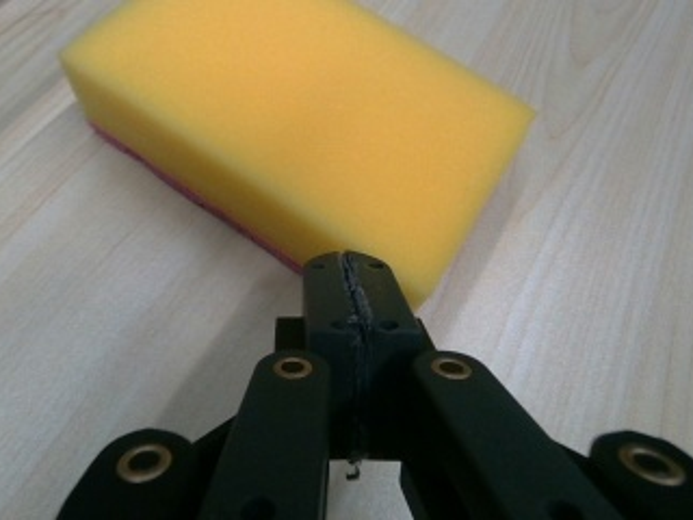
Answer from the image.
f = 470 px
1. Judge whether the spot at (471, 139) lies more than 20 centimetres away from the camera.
no
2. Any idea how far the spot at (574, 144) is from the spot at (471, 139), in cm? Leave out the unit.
7.0
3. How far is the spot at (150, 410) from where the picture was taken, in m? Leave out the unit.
0.111
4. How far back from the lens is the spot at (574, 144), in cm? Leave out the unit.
17.6
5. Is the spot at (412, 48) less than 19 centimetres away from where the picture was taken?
yes
